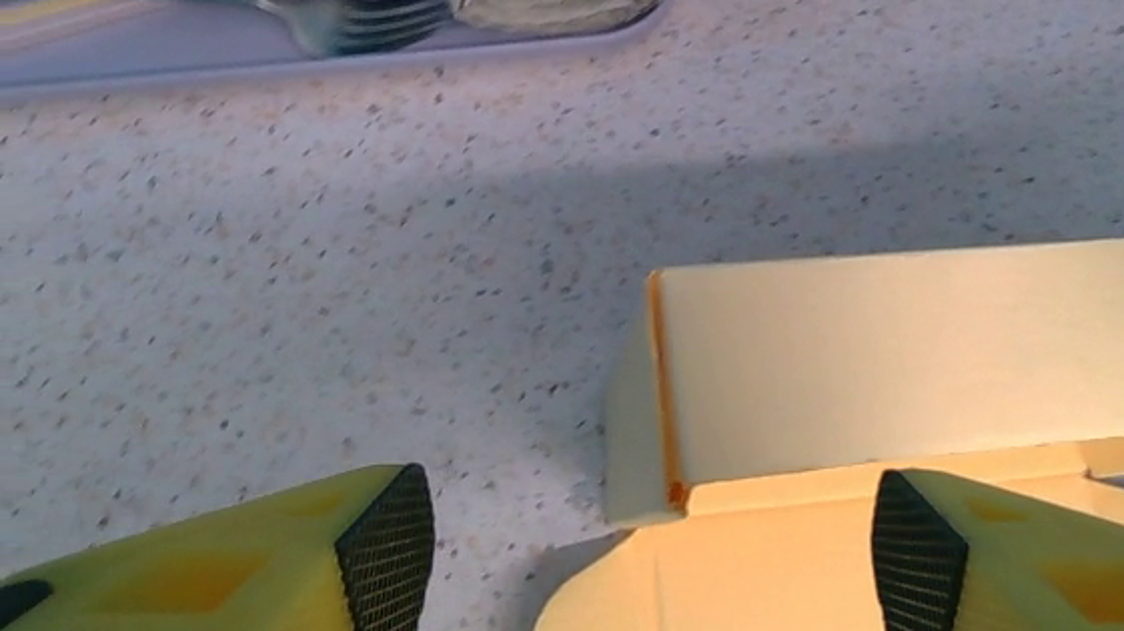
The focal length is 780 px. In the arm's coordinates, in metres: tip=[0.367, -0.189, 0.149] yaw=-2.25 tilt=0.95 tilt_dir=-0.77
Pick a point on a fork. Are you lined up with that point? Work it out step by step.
Fork: at (343, 23)
Where the gripper would land if lowered straight down: (588, 567)
Offset right in the picture ≈ -0.094 m
Offset up in the picture ≈ 0.171 m
Picture right, in the arm's axes = (cos(yaw), sin(yaw)) = (cos(-2.25), sin(-2.25)) = (-0.628, -0.778)
Picture up, in the arm's axes = (-sin(yaw), cos(yaw)) = (0.778, -0.628)
Move = offset right × picture right + offset up × picture up = -0.094 × (-0.628, -0.778) + 0.171 × (0.778, -0.628) = (0.192, -0.034) m
New position = tip + move = (0.367, -0.189) + (0.192, -0.034) = (0.559, -0.223) m
Distance to move = √(0.192² + (-0.034)²) = 0.195 m
Lined up (within 0.02 m)? 0.195 ≥ 0.02, so no
